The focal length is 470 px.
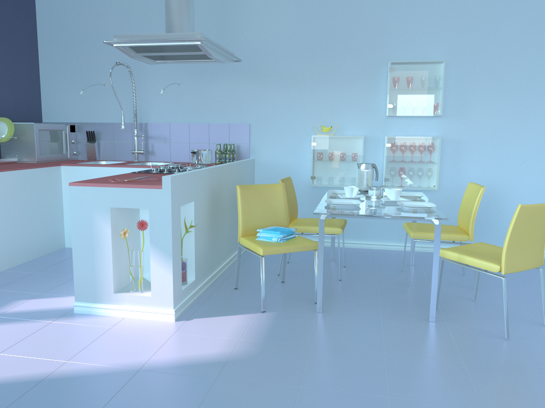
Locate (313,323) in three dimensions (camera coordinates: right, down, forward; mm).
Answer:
(226, 658, 2588)

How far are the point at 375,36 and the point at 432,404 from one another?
3.16 meters

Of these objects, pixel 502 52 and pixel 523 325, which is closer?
pixel 523 325

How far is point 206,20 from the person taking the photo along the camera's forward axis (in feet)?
14.1

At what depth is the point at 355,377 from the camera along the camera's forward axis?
6.63 ft

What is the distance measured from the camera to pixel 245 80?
432cm

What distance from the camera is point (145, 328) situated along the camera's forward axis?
2.51 metres

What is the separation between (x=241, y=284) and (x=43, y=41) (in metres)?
3.27

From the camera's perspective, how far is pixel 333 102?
4.20m

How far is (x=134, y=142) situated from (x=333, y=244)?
2108mm

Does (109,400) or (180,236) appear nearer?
(109,400)

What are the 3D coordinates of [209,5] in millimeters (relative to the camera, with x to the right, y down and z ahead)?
(-567, -1803, 4281)

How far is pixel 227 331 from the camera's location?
2.47 m

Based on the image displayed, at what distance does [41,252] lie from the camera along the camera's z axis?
12.8ft

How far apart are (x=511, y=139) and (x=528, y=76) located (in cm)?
52

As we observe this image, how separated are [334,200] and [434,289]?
84 cm

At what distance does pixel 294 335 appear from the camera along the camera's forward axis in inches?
95.9

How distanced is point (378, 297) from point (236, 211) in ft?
4.50

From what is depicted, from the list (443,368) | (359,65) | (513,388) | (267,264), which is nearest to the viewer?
(513,388)

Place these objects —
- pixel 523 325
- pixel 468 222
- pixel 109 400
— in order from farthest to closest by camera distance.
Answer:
1. pixel 468 222
2. pixel 523 325
3. pixel 109 400

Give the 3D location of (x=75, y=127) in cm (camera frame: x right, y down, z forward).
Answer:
(-196, -76, 469)

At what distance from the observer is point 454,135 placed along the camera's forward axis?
405 centimetres

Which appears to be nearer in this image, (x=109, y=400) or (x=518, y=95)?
(x=109, y=400)
